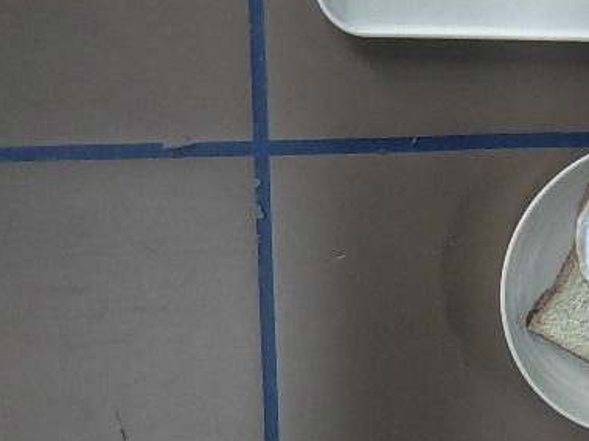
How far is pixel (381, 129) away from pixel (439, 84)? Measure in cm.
4.8 centimetres

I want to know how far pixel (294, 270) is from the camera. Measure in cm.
49.0 centimetres

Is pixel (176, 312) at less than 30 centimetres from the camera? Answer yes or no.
No

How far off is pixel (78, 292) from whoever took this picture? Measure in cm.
49.8 centimetres

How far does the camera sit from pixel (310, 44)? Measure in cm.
47.7 centimetres

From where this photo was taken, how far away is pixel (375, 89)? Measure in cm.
47.7 centimetres

